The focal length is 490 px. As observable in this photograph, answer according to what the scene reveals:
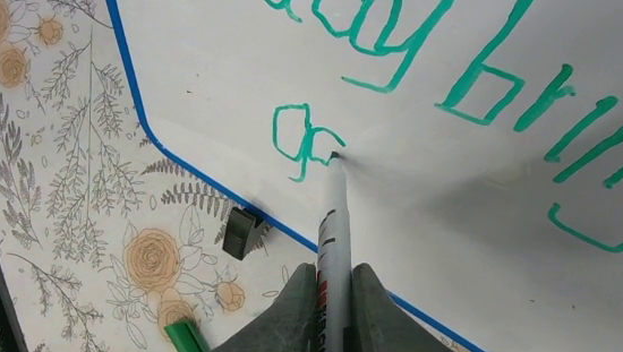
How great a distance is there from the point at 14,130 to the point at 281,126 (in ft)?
0.800

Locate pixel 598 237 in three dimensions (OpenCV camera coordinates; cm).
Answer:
(8.9, 1.9, 14.5)

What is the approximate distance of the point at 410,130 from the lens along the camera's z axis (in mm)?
163

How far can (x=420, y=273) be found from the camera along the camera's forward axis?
0.212 meters

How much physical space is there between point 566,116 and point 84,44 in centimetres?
31.1

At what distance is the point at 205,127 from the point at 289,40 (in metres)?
0.084

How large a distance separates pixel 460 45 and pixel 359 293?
7.2 cm

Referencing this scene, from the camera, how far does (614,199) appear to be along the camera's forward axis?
0.134m

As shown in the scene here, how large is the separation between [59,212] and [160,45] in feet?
0.577

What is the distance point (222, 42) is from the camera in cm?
18.9

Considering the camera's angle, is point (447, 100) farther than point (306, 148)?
No

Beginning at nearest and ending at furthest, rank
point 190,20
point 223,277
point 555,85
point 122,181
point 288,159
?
1. point 555,85
2. point 190,20
3. point 288,159
4. point 223,277
5. point 122,181

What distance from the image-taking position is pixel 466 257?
18.7 cm

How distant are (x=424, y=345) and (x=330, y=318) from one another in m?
0.037

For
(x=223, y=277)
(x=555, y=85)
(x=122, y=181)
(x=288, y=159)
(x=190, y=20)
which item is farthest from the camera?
(x=122, y=181)

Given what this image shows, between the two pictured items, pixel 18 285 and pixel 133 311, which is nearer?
pixel 133 311

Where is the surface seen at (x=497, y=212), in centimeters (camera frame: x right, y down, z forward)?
(6.4, 1.2, 16.3)

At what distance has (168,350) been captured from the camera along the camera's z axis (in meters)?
0.298

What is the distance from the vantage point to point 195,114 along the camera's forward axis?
235 mm

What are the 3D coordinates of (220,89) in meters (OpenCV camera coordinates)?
(-0.038, -0.036, 0.211)

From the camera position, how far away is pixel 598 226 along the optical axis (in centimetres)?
14.3

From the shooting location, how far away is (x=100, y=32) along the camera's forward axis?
1.100 ft

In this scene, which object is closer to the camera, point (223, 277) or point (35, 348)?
point (223, 277)
